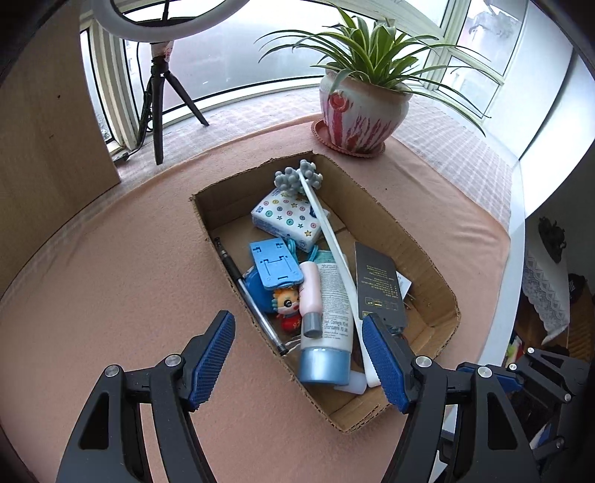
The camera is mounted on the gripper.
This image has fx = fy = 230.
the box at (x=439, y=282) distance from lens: 20cm.
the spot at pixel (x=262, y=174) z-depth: 26cm.
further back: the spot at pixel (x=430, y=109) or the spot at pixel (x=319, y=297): The spot at pixel (x=430, y=109).
